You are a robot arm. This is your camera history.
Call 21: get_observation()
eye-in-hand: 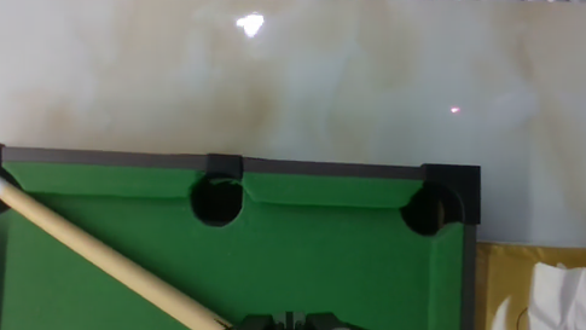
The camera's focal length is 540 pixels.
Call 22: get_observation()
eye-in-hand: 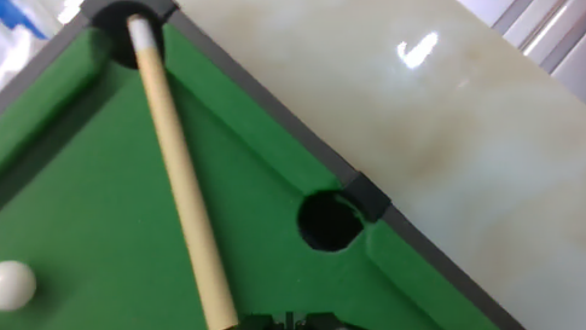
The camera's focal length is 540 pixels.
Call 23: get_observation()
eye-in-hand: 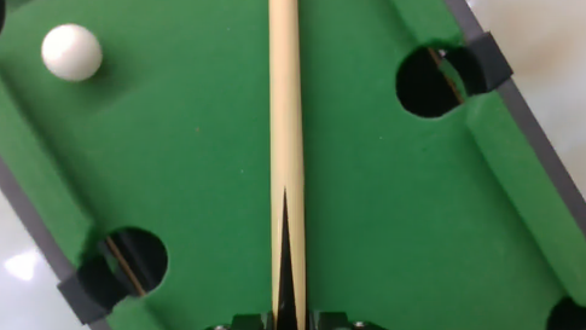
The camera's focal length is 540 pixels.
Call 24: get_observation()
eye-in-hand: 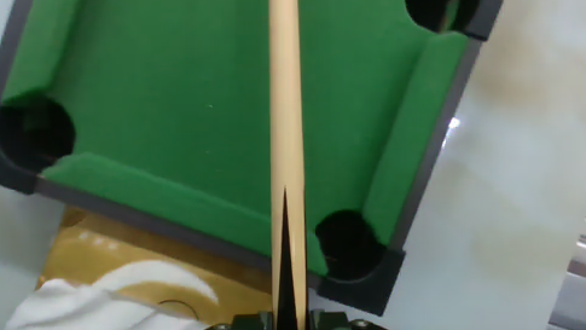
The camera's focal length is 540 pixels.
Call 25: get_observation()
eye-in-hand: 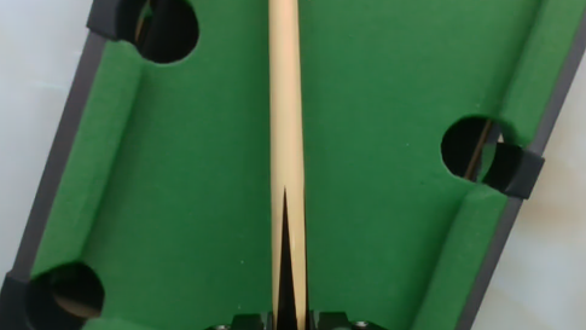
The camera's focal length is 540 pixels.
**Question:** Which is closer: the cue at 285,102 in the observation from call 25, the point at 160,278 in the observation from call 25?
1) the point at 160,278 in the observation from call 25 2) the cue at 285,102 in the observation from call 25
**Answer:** 2

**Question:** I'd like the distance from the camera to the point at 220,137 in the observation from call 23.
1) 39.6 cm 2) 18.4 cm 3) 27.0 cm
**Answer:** 3

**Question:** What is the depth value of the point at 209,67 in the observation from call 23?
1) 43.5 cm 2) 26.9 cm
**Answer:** 2

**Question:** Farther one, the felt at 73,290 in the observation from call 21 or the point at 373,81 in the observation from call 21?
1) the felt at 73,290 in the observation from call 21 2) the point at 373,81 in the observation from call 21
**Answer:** 2

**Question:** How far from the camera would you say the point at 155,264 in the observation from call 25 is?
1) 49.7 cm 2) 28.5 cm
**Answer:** 2

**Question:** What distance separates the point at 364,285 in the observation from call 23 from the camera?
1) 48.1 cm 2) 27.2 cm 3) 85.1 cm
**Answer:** 2

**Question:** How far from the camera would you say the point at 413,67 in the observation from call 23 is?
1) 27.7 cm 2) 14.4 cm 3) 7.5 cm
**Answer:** 1

